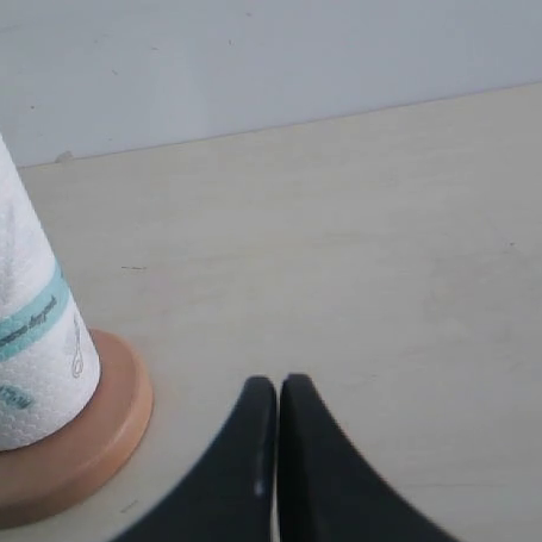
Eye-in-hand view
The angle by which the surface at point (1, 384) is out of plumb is 6°.
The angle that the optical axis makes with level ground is 35°.
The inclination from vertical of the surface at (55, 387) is 8°.
